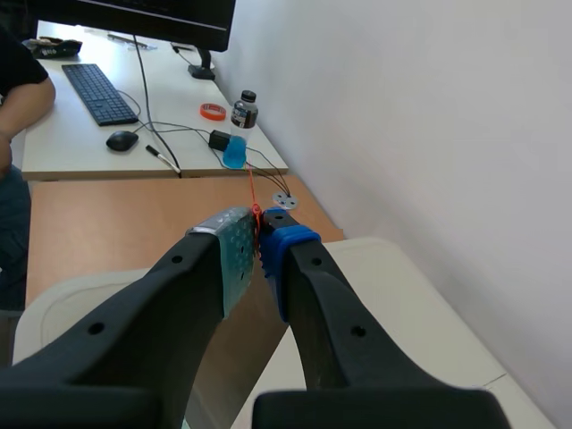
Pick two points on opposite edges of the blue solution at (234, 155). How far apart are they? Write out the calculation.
True span ≈ 9.3 cm
Opposite edges: (234, 136), (234, 168)
Apparent span = 168 − 136 = 32 px
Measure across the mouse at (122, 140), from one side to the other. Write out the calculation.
True span ≈ 6.1 cm
Opposite edges: (114, 132), (130, 148)
Apparent span = √((130 − 114)² + (148 − 132)²) = 23 px
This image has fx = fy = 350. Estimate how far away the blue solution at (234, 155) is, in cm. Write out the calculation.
Depth = focal length × true span / apparent span = 350 × 9.3 / 32 = 101.7 cm
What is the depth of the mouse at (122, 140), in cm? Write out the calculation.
Depth = focal length × true span / apparent span = 350 × 6.1 / 23 = 92.8 cm
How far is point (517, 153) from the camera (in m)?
0.556
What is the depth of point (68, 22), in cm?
107.4
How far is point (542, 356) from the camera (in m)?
0.559
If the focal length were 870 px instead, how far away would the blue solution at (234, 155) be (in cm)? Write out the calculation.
Depth = focal length × true span / apparent span = 870 × 9.3 / 32 = 252.8 cm
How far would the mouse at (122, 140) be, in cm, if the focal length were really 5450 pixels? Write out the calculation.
Depth = focal length × true span / apparent span = 5450 × 6.1 / 23 = 1445.4 cm
